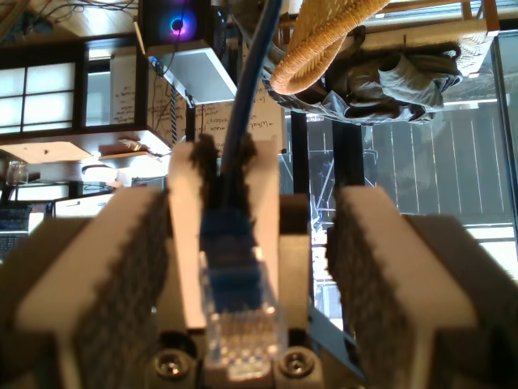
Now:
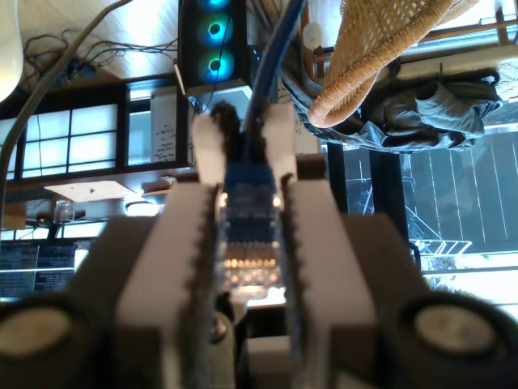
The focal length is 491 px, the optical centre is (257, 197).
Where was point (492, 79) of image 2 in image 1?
[454, 53]
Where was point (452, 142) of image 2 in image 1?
[412, 115]
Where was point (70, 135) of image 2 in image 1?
[25, 94]
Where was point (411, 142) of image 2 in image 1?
[373, 113]
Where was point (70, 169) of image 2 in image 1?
[24, 129]
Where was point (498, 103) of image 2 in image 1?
[458, 77]
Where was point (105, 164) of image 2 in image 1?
[61, 124]
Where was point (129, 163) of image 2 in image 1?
[87, 124]
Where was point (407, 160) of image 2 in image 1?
[369, 132]
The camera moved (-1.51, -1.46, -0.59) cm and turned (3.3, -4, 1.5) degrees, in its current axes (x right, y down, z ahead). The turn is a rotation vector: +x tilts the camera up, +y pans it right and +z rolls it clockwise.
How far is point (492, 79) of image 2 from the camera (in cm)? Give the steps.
Match in image 1: (454, 53)
Lens distortion: small
Without the rotation = (454, 53) rotated by (-3.3, 4, -1.5) degrees = (488, 74)
Disparity in y = 74 − 79 = -5 px, too small to triangulate
Depth by eye ≈ 167.2 cm
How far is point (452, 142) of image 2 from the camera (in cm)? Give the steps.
Match in image 1: (412, 115)
Lens distortion: small
Without the rotation = (412, 115) rotated by (-3.3, 4, -1.5) degrees = (447, 138)
Disparity in x = 447 − 452 = -5 px, too small to triangulate
Depth by eye ≈ 178.4 cm
